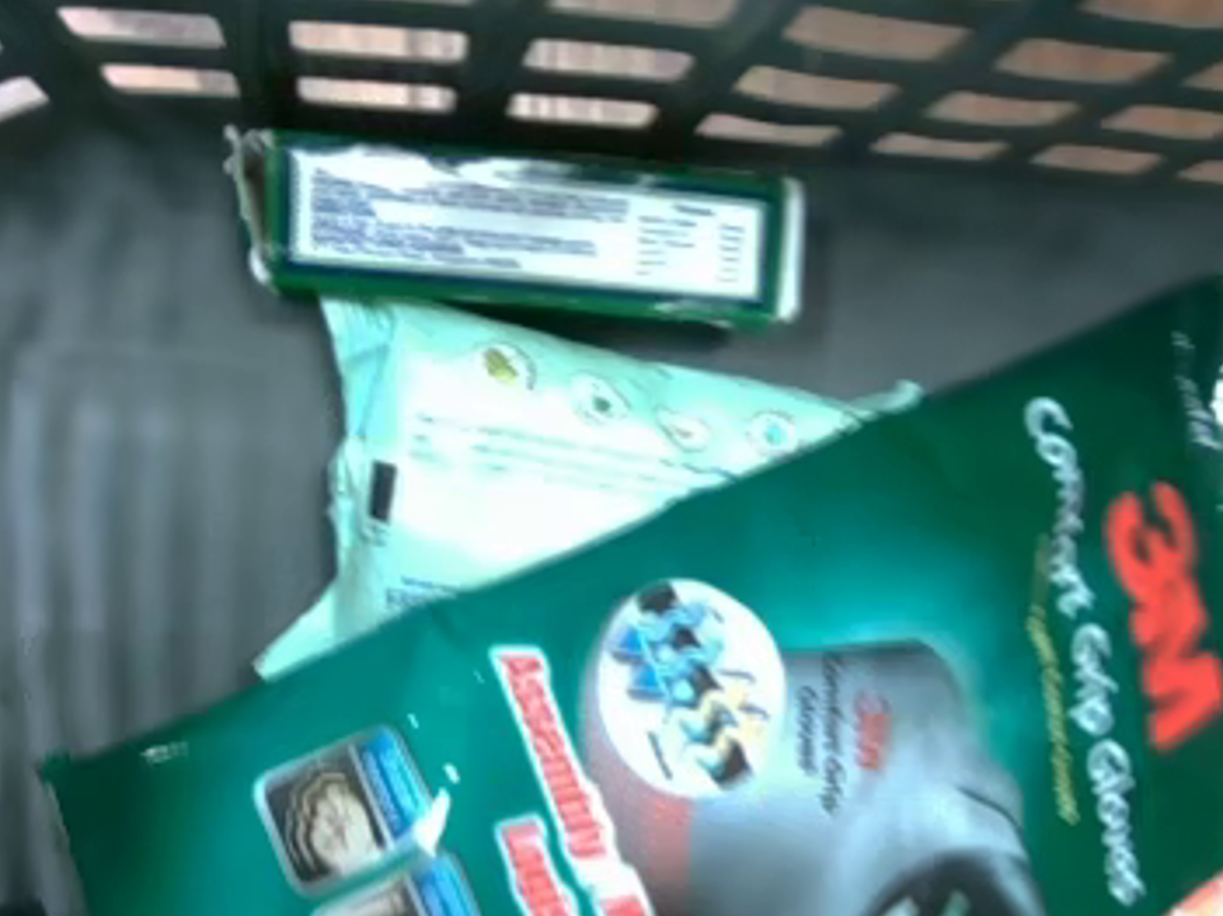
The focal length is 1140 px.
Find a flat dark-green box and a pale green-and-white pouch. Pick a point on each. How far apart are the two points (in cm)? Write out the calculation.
Flat dark-green box: pixel (517, 221), depth ≈ 19.6 cm
Pale green-and-white pouch: pixel (548, 458), depth ≈ 20.7 cm
Difference in the image plane ≈ 4.0 cm
Depth difference = 20.7 - 19.6 = 1.1 cm
Straight-line distance = sqrt(difference in the image plane^2 + depth difference^2) = sqrt(4.0^2 + 1.1^2) = 4.1 cm
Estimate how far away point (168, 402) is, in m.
0.216
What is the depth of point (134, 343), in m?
0.213
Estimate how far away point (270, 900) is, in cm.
14.1
